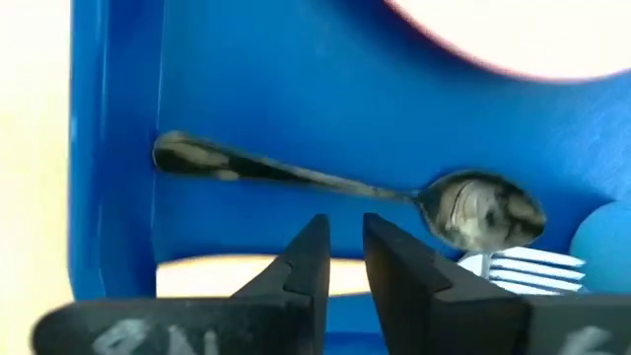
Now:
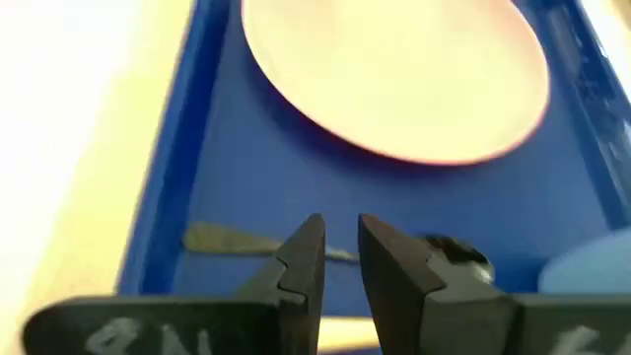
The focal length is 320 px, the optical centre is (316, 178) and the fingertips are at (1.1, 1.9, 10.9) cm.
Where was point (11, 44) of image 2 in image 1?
out of view
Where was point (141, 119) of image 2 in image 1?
out of view
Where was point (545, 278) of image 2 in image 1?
[585, 232]
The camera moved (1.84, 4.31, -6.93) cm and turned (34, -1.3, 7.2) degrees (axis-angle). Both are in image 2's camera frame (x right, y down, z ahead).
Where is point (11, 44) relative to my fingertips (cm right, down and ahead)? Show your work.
Match in image 1: out of view, so can't triangulate
Estimated depth ~ 21.1 cm
Right of the camera ~ -20.3 cm
Down from the camera ~ -8.9 cm
Offset = (right, down, depth) - fingertips = (-20.3, -8.9, 21.1) - (1.1, 1.9, 10.9) = (-21.4, -10.8, 10.2) cm
Between the fingers? no
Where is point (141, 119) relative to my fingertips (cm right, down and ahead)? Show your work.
Match in image 1: out of view, so can't triangulate
Estimated depth ~ 20.5 cm
Right of the camera = (x - centre x) * depth / focal length = (141 - 316) * 20.5 / 320 = -11.2 cm
Down from the camera = (y - centre y) * depth / focal length = (119 - 178) * 20.5 / 320 = -3.8 cm
Offset = (right, down, depth) - fingertips = (-11.2, -3.8, 20.5) - (1.1, 1.9, 10.9) = (-12.3, -5.7, 9.6) cm
Between the fingers? no
